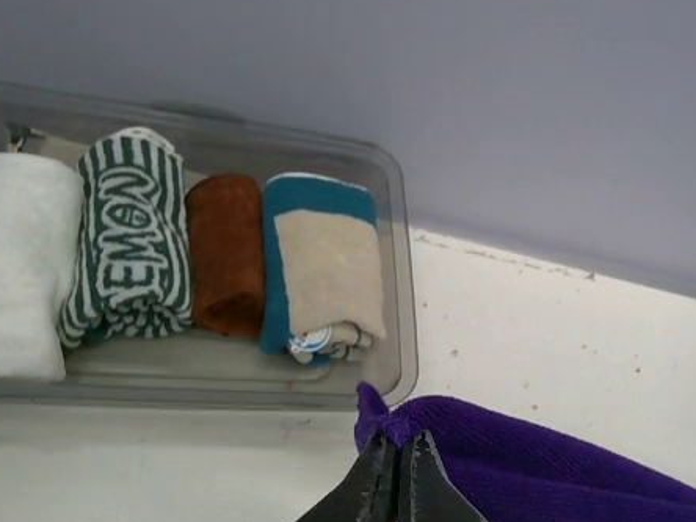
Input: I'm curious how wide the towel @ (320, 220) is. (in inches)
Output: 4.3 in.
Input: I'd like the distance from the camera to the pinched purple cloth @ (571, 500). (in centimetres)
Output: 16.1 cm.
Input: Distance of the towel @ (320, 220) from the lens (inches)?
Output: 23.8 in.
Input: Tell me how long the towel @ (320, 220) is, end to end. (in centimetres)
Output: 18.9 cm.
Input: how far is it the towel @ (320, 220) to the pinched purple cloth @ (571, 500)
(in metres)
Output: 0.494 m.
